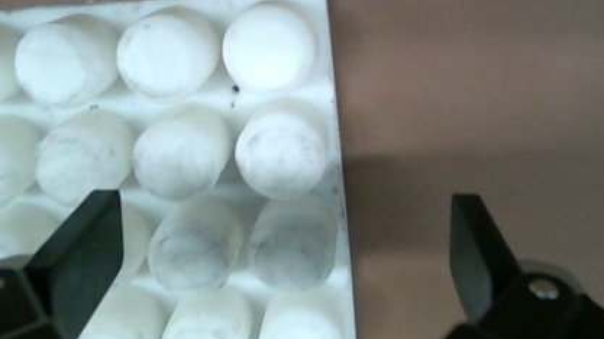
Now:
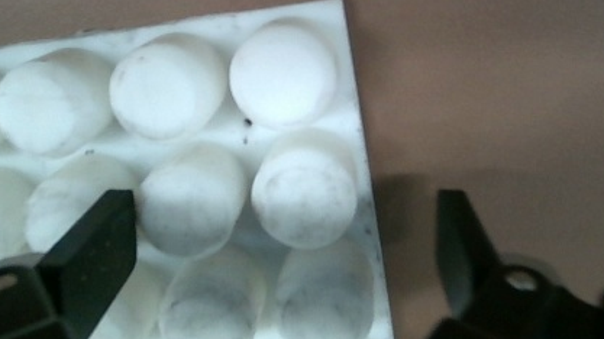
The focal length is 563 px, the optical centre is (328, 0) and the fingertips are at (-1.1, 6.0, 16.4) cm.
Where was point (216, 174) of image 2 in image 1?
[206, 131]
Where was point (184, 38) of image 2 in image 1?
[184, 11]
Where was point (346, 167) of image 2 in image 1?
[319, 131]
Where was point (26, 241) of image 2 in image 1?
[36, 179]
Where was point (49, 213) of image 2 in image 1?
[58, 156]
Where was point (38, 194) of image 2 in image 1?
[49, 140]
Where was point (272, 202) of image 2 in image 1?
[253, 157]
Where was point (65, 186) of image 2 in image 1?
[73, 133]
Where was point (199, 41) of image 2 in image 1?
[197, 14]
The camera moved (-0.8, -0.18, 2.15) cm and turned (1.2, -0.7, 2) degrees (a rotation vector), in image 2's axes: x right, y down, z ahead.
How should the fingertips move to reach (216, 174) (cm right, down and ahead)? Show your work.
Match in image 1: (206, 131)
Lens distortion: small
With the camera's turn undone = (206, 131) rotated by (-1.2, 0.7, -2) degrees = (217, 147)
Disparity in y = 147 - 174 = -27 px
Pixels from centre = 147 - 0 = 147 px
Depth = (focal length * move down - pixels from centre * move ahead) / disparity = (563 * (-0.18) - 147 * 2.15) / (-27) = (-101.34 - 316.05) / (-27) = -417.39 / (-27) = 15.5 cm
Right of the camera = (x - centre x) * depth / focal length = (216 - 328) * 15.5 / 563 = -3.1 cm
Down from the camera = (y - centre y) * depth / focal length = (174 - 0) * 15.5 / 563 = 4.8 cm
Offset = (right, down, depth) - fingertips = (-3.1, 4.8, 15.5) - (-1.1, 6.0, 16.4) = (-2.0, -1.2, -0.9) cm
If I closed now, would that point be between the fingertips? maybe
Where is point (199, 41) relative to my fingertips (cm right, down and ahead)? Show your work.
Match in image 1: (197, 14)
Lens distortion: small
With the camera's turn undone = (197, 14) rotated by (-1.2, 0.7, -2) degrees = (205, 30)
Disparity in y = 30 - 41 = -11 px
Pixels from centre = 30 - 0 = 30 px
Depth = (focal length * move down - pixels from centre * move ahead) / disparity = (563 * (-0.18) - 30 * 2.15) / (-11) = (-101.34 - 64.5) / (-11) = -165.84 / (-11) = 15.1 cm
Right of the camera = (x - centre x) * depth / focal length = (199 - 328) * 15.1 / 563 = -3.5 cm
Down from the camera = (y - centre y) * depth / focal length = (41 - 0) * 15.1 / 563 = 1.1 cm
Offset = (right, down, depth) - fingertips = (-3.5, 1.1, 15.1) - (-1.1, 6.0, 16.4) = (-2.4, -4.9, -1.3) cm
If I closed now, would that point be between the fingertips? no
